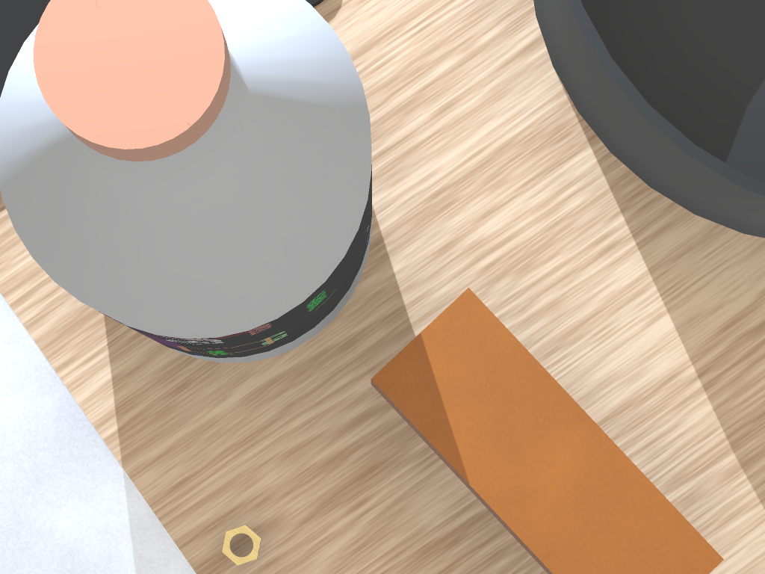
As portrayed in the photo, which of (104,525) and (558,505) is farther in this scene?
(104,525)

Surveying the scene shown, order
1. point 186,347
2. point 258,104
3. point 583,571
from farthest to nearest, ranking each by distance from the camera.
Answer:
1. point 583,571
2. point 186,347
3. point 258,104

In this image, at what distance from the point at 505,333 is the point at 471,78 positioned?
88mm

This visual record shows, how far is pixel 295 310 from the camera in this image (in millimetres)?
559

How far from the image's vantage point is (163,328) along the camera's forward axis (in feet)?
1.684

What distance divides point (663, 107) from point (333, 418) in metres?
0.124

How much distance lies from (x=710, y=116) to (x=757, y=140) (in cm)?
1.4

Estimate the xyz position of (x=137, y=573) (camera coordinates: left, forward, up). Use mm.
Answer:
(66, 696, -78)

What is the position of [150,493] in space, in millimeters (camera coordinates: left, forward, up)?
(63, 697, -56)

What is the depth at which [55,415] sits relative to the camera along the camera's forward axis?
0.699 meters

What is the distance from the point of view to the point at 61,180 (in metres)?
0.481

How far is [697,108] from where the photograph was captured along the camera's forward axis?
0.700m

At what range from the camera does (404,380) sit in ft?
2.133

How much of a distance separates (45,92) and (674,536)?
293mm

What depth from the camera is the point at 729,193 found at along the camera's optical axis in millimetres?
628

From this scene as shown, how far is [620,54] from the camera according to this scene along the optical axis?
0.701 m

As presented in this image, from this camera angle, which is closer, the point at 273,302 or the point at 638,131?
the point at 273,302
